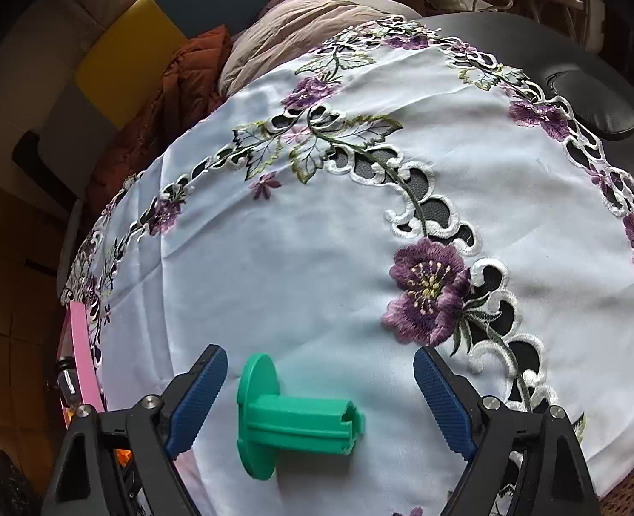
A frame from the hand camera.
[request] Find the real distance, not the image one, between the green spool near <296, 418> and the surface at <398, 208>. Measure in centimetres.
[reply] around 13.4 cm
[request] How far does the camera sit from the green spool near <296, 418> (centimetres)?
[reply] around 10.4 cm
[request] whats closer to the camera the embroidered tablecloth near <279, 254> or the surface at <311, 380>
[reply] the surface at <311, 380>
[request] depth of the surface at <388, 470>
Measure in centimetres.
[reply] around 10.4 cm
